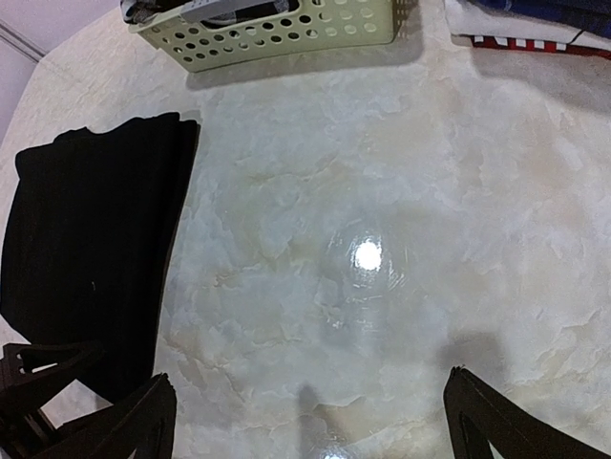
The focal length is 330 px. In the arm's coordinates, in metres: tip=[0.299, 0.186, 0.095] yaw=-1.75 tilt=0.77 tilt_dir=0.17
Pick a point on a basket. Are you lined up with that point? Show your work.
Basket: at (278, 29)
Going straight down, the gripper lands at: (359, 361)
Error right in the image ≈ -0.036 m
Error up in the image ≈ 0.226 m
Image right, in the arm's axes = (cos(yaw), sin(yaw)) = (cos(-1.75), sin(-1.75)) = (-0.178, -0.984)
Image up, in the arm's axes = (-sin(yaw), cos(yaw)) = (0.984, -0.178)
Move = error right · image right + error up · image up = -0.036 · (-0.178, -0.984) + 0.226 · (0.984, -0.178) = (0.229, -0.005) m
New position = tip + move = (0.299, 0.186) + (0.229, -0.005) = (0.528, 0.181) m
Distance to move = √(0.229² + (-0.005)²) = 0.229 m
Lined up (within 0.02 m)? 0.229 ≥ 0.02, so no
